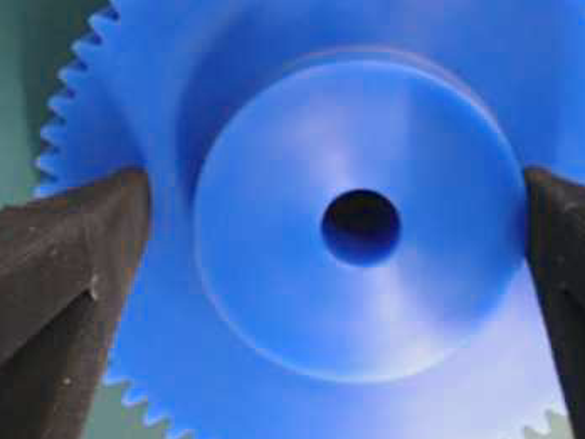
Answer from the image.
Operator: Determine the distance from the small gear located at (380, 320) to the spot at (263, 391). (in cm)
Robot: approx 2.5 centimetres
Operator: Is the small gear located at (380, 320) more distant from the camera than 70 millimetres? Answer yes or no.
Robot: Yes.
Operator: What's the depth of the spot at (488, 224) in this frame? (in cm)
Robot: 15.3 centimetres.
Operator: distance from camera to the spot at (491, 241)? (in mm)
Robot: Its depth is about 154 millimetres.
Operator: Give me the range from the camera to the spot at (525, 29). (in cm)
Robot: Around 15.3 centimetres.
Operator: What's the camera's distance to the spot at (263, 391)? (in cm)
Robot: That's 17.2 centimetres.
